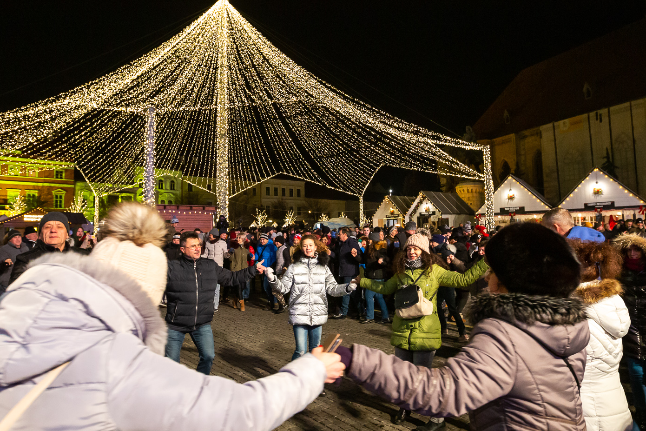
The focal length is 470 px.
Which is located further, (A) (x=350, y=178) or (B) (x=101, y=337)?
(A) (x=350, y=178)

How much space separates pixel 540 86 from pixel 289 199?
1507 inches

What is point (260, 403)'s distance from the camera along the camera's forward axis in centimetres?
132

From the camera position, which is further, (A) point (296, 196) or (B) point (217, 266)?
(A) point (296, 196)

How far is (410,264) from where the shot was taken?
475 cm

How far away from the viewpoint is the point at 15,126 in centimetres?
1309

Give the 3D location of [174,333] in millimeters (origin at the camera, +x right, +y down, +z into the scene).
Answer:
(-1547, 1218, 4832)

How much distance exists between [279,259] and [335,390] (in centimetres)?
628

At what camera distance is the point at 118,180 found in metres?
35.7

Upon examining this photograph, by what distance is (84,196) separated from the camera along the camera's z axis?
4886 centimetres

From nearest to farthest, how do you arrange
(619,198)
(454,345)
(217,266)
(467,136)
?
(217,266), (454,345), (619,198), (467,136)

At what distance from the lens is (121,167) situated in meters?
25.2

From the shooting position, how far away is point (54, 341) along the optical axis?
3.91ft

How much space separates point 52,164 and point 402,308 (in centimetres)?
4591

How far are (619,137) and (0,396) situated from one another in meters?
40.7

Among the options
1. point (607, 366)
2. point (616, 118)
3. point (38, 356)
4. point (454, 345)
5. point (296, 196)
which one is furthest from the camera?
point (296, 196)

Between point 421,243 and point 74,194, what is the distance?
52.3 metres

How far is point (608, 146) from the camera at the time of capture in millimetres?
35266

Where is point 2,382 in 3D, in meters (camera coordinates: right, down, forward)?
(-0.80, 0.42, 1.15)

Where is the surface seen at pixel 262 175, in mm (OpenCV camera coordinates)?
(-8334, -5540, 63197)

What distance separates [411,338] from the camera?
178 inches

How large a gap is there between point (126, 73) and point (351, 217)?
61.0m
